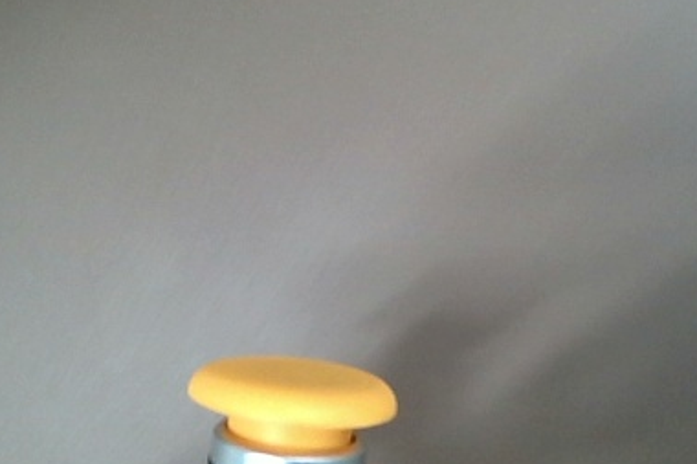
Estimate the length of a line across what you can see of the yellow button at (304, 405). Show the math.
Physical size ≈ 3.5 cm
Endpoints: (204, 405), (395, 405)
Size in the image = 395 - 204 = 191 px
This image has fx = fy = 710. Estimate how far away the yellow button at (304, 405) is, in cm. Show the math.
Distance from the camera = focal length × physical size / size in the image = 710 × 3.5 / 191 = 13.0 cm
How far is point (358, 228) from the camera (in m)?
0.213
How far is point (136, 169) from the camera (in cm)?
22.2
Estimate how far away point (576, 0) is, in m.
0.207
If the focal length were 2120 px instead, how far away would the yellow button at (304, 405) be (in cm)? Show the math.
Distance from the camera = focal length × physical size / size in the image = 2120 × 3.5 / 191 = 38.8 cm
